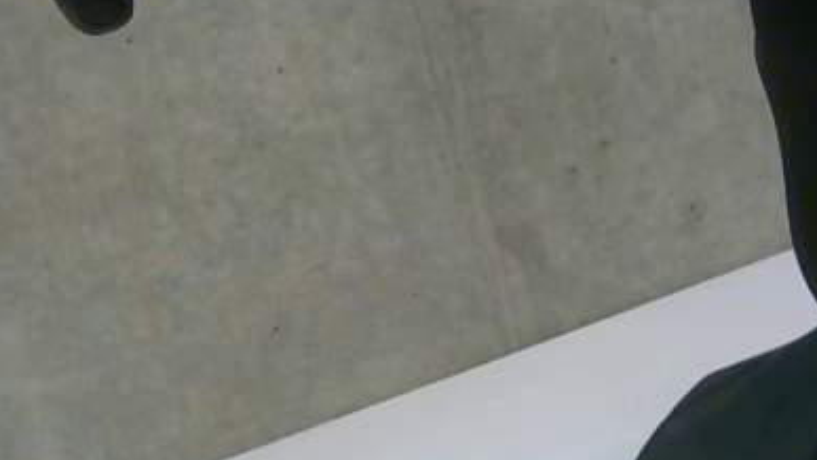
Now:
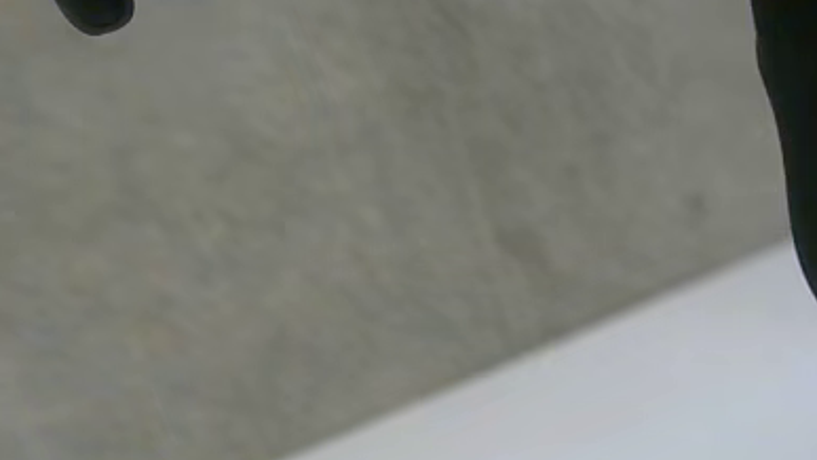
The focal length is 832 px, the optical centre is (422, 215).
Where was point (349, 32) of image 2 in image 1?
[361, 27]
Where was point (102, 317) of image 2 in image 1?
[108, 294]
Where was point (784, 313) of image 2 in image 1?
[773, 323]
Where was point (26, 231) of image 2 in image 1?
[37, 207]
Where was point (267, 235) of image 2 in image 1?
[271, 222]
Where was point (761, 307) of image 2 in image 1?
[751, 315]
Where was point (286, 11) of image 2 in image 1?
[300, 4]
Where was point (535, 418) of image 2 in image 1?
[524, 414]
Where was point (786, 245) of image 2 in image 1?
[785, 252]
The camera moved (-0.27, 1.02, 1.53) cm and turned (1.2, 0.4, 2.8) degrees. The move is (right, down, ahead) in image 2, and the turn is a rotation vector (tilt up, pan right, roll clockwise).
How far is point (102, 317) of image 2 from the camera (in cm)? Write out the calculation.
Match in image 1: (108, 294)
Lens distortion: small
Corrected for the turn = (108, 294) rotated by (-1.2, -0.4, -2.8) degrees = (105, 327)
Parallax in y = 327 - 317 = 10 px
Pixels from centre = 327 - 215 = 112 px
Depth = (focal length · move down - pixels from centre · move ahead) / parallax = (832 · 1.02 - 112 · 1.53) / 10 = (848.64 - 171.36) / 10 = 677.28 / 10 = 67.7 cm
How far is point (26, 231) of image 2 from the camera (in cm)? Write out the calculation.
Match in image 1: (37, 207)
Lens distortion: small
Corrected for the turn = (37, 207) rotated by (-1.2, -0.4, -2.8) degrees = (30, 243)
Parallax in y = 243 - 231 = 12 px
Pixels from centre = 243 - 215 = 28 px
Depth = (focal length · move down - pixels from centre · move ahead) / parallax = (832 · 1.02 - 28 · 1.53) / 12 = (848.64 - 42.84) / 12 = 805.8 / 12 = 67.1 cm
